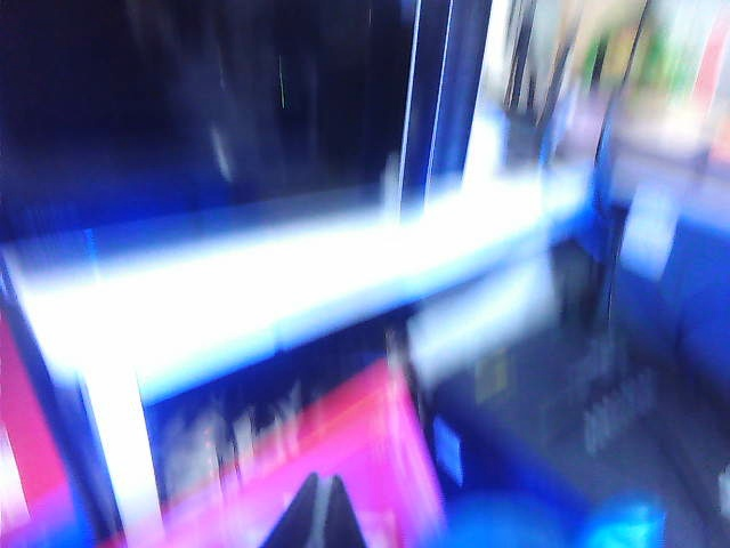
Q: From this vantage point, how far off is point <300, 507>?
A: Maybe 3 inches.
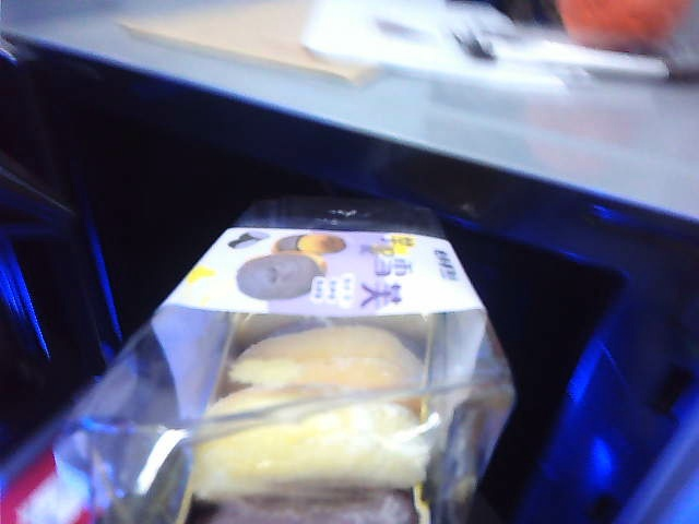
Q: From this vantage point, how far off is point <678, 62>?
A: Maybe 11 inches.
